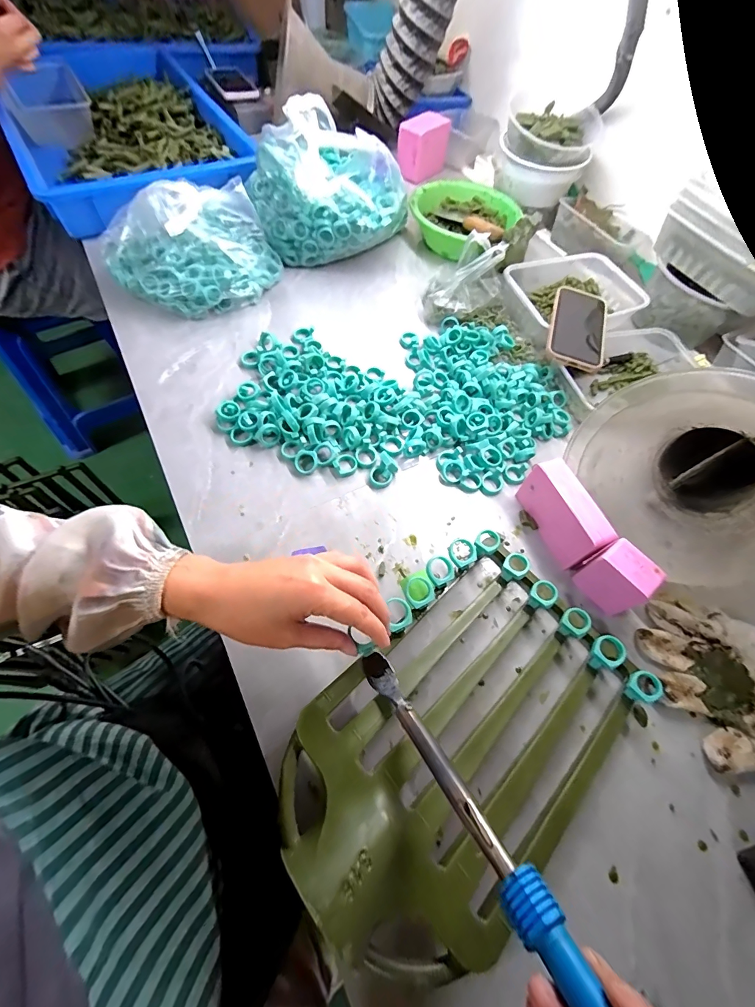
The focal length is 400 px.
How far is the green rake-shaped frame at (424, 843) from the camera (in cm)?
33.3
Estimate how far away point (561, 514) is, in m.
0.429
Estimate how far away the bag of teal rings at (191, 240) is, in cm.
57.9
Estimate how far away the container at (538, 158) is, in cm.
74.7
